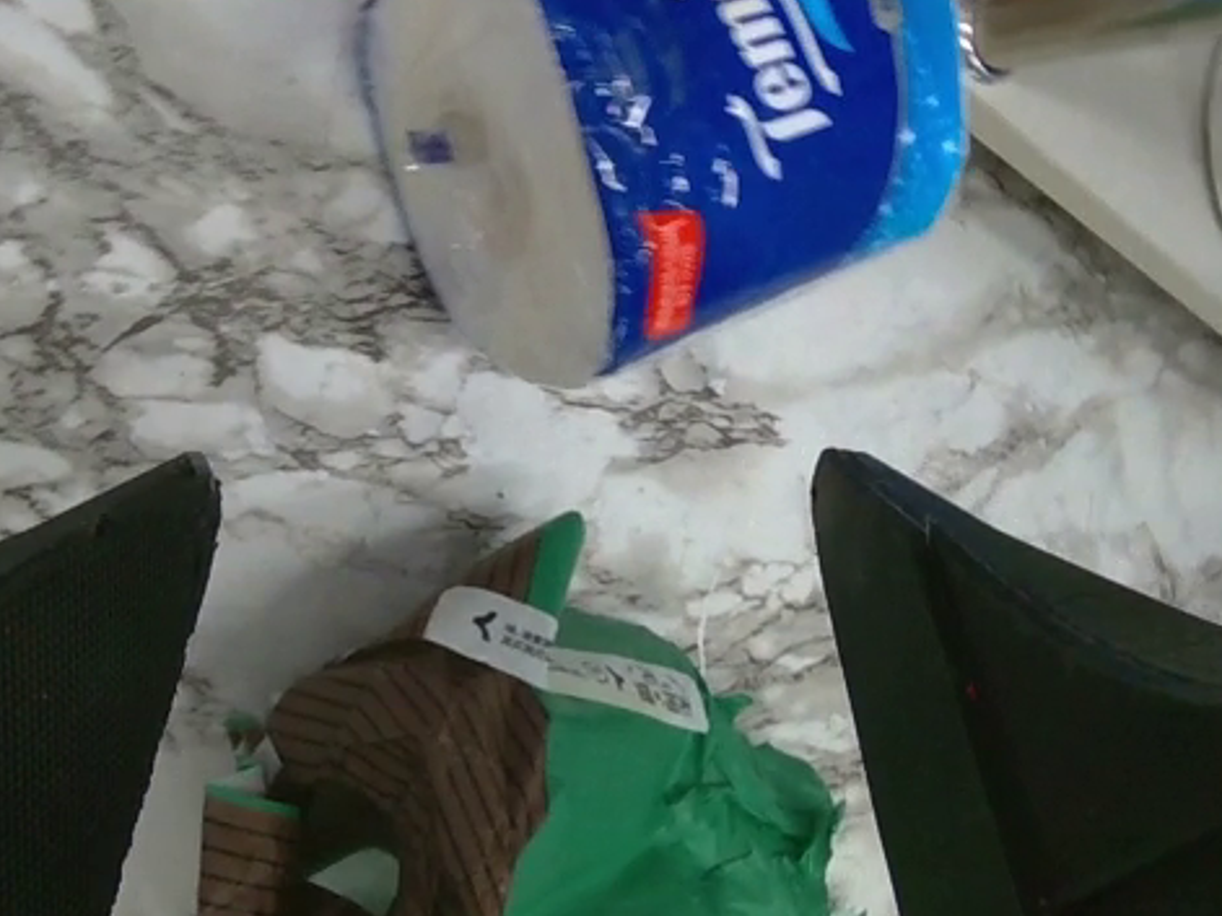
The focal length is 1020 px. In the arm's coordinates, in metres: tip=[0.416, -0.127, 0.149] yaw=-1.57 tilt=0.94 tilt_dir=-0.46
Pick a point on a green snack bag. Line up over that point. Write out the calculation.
Green snack bag: at (559, 787)
Spot straight below the gripper: (269, 393)
Offset right in the picture ≈ 0.044 m
Offset up in the picture ≈ -0.086 m
Picture right, in the arm's axes = (cos(yaw), sin(yaw)) = (cos(-1.57), sin(-1.57)) = (0.001, -1.000)
Picture up, in the arm's axes = (-sin(yaw), cos(yaw)) = (1.000, 0.001)
Move = offset right × picture right + offset up × picture up = 0.044 × (0.001, -1.000) + (-0.086) × (1.000, 0.001) = (-0.086, -0.044) m
Goal = tip + move = (0.416, -0.127) + (-0.086, -0.044) = (0.330, -0.171) m
Distance to move = √((-0.086)² + (-0.044)²) = 0.097 m
Lined up already (within 0.02 m)? 0.097 ≥ 0.02, so no
